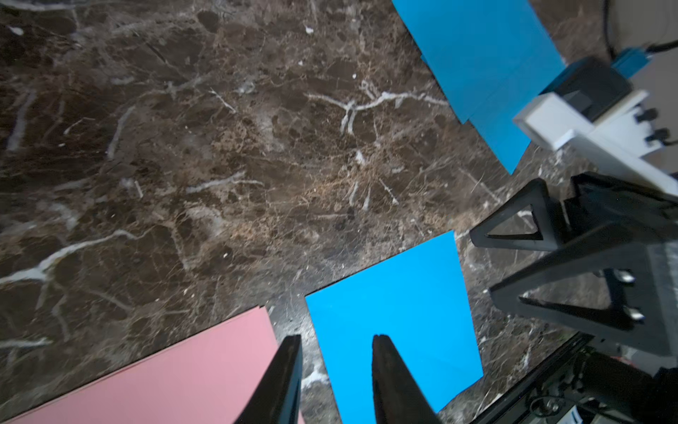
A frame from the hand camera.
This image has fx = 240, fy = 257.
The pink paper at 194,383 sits 18.0 centimetres from the gripper's fingertips.
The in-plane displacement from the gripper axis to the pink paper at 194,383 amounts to 12.0 centimetres left and 12.3 centimetres down.
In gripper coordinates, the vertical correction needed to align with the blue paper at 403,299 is 11.4 centimetres down.
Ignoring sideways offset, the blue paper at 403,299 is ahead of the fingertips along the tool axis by 13.4 centimetres.
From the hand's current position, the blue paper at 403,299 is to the right.
